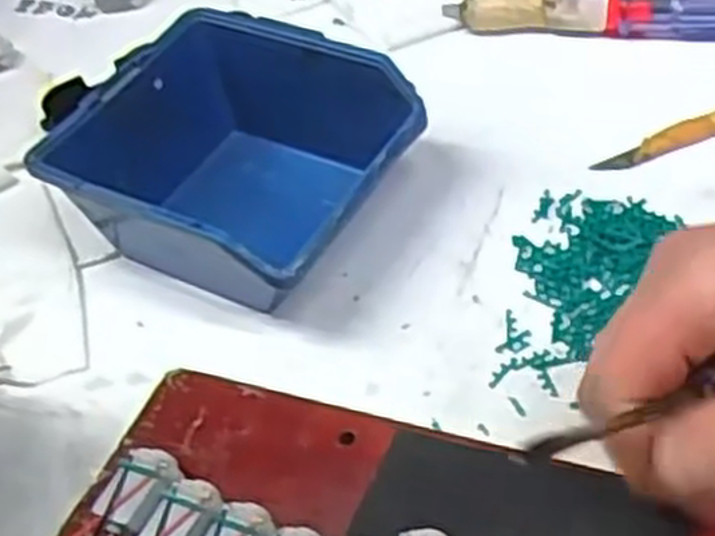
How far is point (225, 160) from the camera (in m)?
0.407
